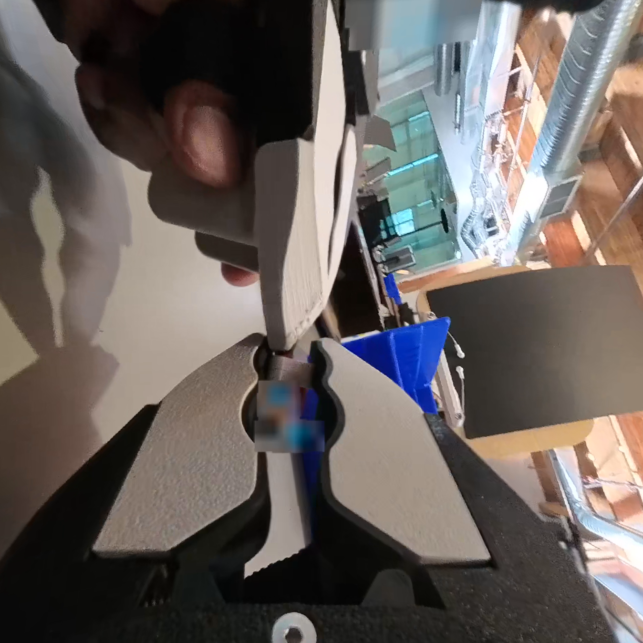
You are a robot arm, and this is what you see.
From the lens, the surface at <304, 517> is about 30 cm away.
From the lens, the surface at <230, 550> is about 6 cm away.
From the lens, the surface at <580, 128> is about 383 cm away.
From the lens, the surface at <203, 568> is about 6 cm away.
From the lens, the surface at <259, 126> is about 11 cm away.
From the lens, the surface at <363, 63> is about 15 cm away.
